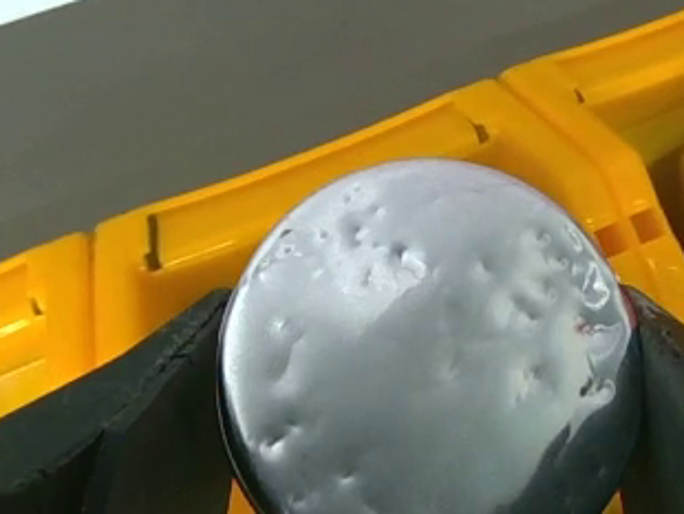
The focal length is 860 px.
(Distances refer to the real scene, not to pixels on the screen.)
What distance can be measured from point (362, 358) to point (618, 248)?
0.331 ft

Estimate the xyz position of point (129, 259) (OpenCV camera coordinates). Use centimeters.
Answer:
(-5.3, 0.0, 22.3)

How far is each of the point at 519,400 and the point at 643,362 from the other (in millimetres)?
20

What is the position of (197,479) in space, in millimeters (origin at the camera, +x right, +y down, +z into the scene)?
(-19, 29, 118)

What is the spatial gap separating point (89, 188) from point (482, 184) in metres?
0.182

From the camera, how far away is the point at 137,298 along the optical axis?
21.3 centimetres

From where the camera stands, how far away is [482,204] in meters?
0.119

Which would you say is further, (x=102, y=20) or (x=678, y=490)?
(x=102, y=20)

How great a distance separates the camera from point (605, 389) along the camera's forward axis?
113mm

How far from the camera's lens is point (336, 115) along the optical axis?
0.909 ft

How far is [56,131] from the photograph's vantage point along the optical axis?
0.904 feet

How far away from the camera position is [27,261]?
0.755ft

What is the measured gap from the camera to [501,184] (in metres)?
0.121

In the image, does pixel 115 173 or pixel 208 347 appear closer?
pixel 208 347

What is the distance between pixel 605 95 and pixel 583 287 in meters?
0.132

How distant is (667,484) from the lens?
0.348ft

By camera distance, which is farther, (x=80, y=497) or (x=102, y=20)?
(x=102, y=20)
